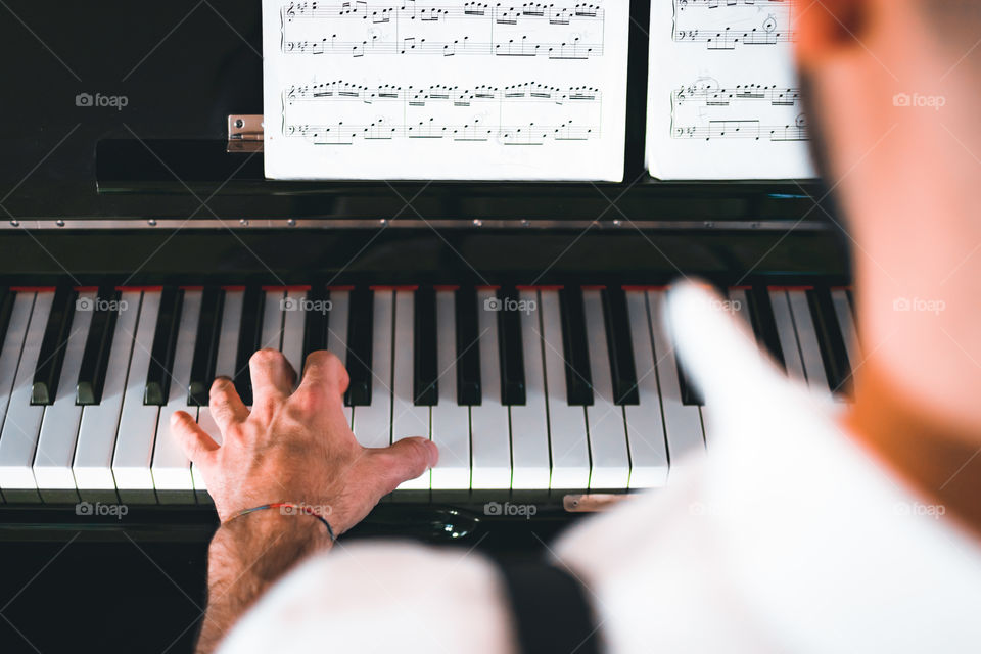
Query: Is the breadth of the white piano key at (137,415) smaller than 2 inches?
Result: Yes
